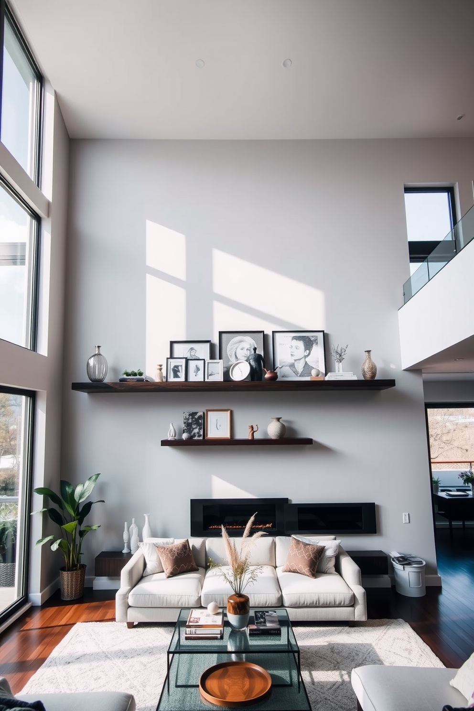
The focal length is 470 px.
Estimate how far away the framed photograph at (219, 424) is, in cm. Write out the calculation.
Edges: (218, 409), (218, 439)
Physical size ≈ 33.5 cm
Apparent size = 439 − 409 = 30 px
Depth = focal length × physical size / apparent size = 470 × 33.5 / 30 = 524.8 cm
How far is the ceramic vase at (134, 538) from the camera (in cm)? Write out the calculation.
Edges: (132, 518), (135, 552)
Physical size ≈ 36.5 cm
Apparent size = √((135 − 132)² + (552 − 518)²) = 34 px
Depth = focal length × physical size / apparent size = 470 × 36.5 / 34 = 504.6 cm
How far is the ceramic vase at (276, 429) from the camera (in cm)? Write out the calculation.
Edges: (276, 417), (276, 439)
Physical size ≈ 24.4 cm
Apparent size = 439 − 417 = 22 px
Depth = focal length × physical size / apparent size = 470 × 24.4 / 22 = 521.3 cm
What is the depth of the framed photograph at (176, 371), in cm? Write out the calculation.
Edges: (176, 358), (176, 381)
Physical size ≈ 27.1 cm
Apparent size = 381 − 358 = 23 px
Depth = focal length × physical size / apparent size = 470 × 27.1 / 23 = 553.8 cm
